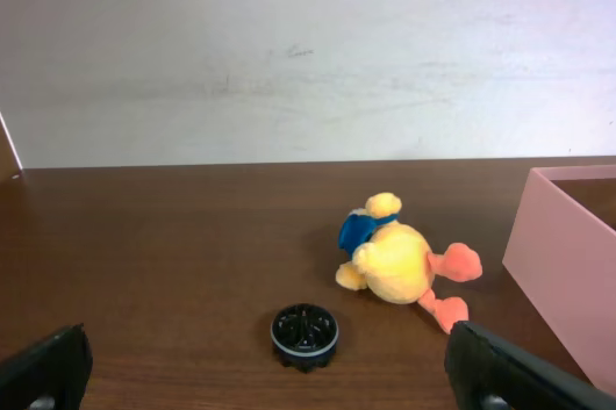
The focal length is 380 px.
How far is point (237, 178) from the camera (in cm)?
58.9
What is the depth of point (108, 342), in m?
0.320
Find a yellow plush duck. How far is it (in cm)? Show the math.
Position in the image: (394, 266)
Opposite edges: (342, 228), (461, 281)
Apparent size = sqrt((461 - 342)**2 + (281 - 228)**2) = 130 px
Physical size ~ 10.9 cm
Distance from the camera = focal length * physical size / apparent size = 380 * 10.9 / 130 = 31.9 cm
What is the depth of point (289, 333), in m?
0.287
